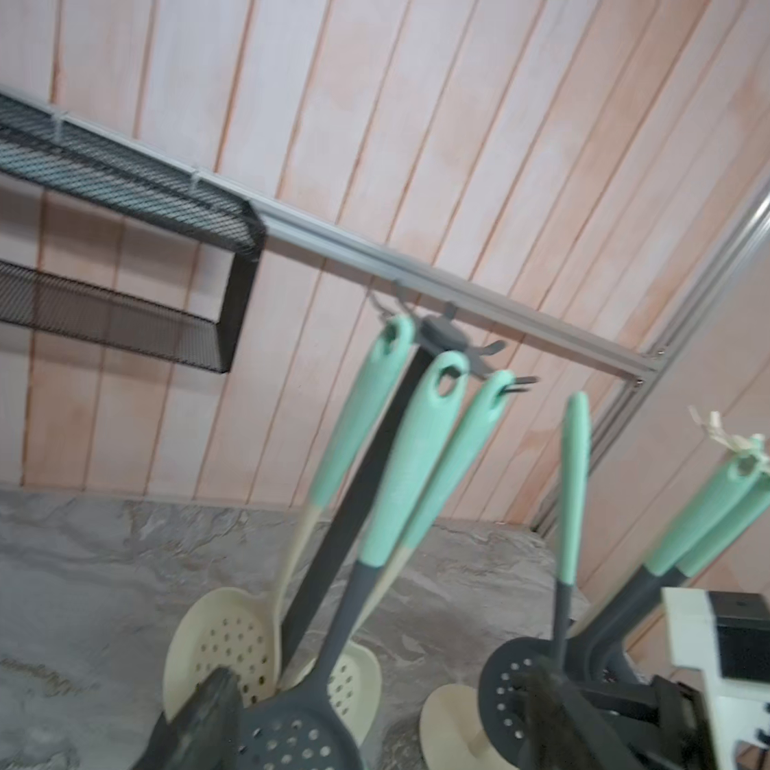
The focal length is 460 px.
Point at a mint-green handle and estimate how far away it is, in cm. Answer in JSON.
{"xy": [430, 413], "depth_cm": 20.2}
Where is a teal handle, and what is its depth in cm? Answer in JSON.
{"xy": [376, 381], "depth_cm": 21.6}
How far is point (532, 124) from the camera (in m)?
0.557
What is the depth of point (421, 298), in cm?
62.2
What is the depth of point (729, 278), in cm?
74.7
